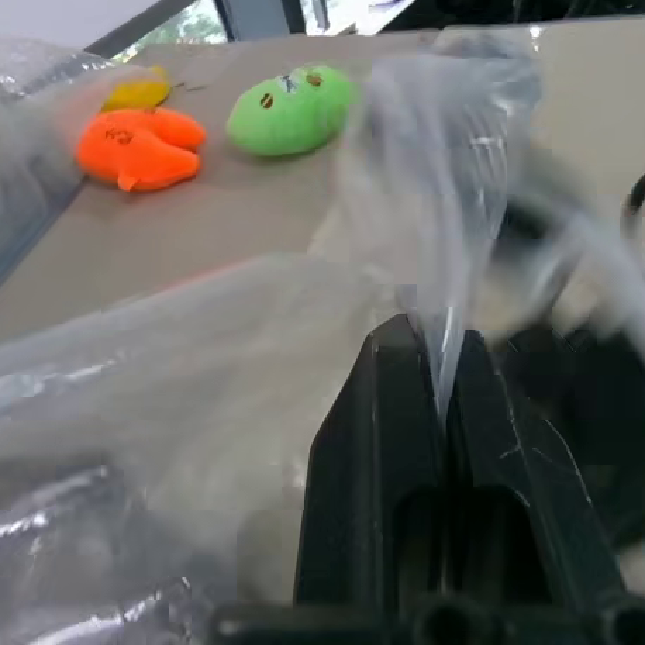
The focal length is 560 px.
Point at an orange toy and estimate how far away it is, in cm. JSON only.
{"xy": [133, 148], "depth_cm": 41.0}
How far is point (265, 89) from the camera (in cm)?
39.6
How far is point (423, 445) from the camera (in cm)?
6.3
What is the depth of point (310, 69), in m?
0.403
